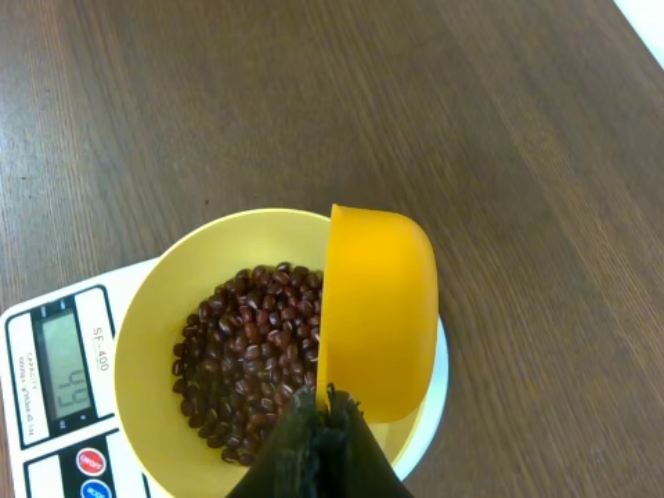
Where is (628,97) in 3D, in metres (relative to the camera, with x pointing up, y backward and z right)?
(0.115, -0.341, 0.226)

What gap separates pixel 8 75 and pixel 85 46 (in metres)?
0.054

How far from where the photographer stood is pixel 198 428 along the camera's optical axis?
0.197 m

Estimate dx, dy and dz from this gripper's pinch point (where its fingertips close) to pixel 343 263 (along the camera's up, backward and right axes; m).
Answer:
(0.031, -0.023, 0.004)

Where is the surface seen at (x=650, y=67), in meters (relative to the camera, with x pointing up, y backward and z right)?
(0.144, -0.353, 0.252)

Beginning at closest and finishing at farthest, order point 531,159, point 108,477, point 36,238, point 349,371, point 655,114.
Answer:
1. point 349,371
2. point 108,477
3. point 36,238
4. point 531,159
5. point 655,114

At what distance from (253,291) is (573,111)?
27.4cm

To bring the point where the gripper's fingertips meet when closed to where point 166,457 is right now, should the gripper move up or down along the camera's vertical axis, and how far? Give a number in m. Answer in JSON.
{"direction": "down", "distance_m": 0.044}

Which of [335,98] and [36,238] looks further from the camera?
[335,98]

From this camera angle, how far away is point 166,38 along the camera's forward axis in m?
0.326

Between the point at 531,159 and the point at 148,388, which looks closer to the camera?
the point at 148,388

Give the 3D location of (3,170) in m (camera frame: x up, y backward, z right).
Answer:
(0.049, -0.279, -0.208)

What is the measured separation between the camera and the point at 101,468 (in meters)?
0.208

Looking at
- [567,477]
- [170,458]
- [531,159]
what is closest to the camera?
[170,458]

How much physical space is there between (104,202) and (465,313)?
9.13 inches

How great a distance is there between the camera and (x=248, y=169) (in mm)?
293

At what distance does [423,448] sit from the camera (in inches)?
8.21

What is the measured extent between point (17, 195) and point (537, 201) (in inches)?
13.17

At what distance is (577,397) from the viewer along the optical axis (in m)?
0.258

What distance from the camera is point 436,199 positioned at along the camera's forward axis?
0.972 feet

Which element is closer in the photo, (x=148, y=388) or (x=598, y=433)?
(x=148, y=388)

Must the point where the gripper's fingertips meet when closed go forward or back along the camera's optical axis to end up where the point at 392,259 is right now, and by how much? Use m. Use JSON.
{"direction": "forward", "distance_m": 0.024}

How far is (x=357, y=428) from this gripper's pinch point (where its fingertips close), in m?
0.022

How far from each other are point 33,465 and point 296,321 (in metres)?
0.144

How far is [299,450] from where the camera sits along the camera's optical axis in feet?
0.220

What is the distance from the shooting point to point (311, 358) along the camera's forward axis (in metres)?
0.202

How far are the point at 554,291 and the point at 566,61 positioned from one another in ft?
0.624
